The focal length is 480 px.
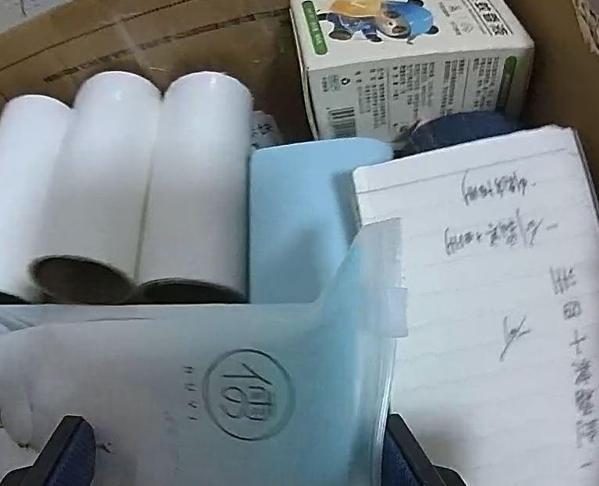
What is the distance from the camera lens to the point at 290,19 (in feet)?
0.60

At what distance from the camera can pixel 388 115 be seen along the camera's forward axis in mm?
161

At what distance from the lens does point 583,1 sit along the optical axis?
10.8 centimetres

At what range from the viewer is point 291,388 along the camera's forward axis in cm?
10.5

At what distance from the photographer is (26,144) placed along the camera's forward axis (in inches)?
6.97

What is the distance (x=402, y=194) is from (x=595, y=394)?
0.250 ft

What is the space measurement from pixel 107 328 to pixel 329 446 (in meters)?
0.06

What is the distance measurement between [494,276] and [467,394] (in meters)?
0.03

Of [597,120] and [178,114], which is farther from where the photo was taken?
[178,114]

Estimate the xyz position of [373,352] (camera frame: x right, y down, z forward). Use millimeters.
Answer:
(17, 24, 105)

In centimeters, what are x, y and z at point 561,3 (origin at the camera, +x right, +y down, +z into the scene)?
(8.3, -7.5, 12.0)

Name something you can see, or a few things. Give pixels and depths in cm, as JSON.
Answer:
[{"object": "pouch", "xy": [210, 413], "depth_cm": 10.7}, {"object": "notepad", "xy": [513, 314], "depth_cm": 11.5}, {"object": "paper rolls", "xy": [101, 181], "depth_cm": 16.4}]

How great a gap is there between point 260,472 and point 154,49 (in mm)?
171

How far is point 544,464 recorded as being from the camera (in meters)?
0.10

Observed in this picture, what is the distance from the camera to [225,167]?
0.17 m

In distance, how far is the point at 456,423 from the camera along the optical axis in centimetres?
11.3

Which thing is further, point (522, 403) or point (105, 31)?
point (105, 31)
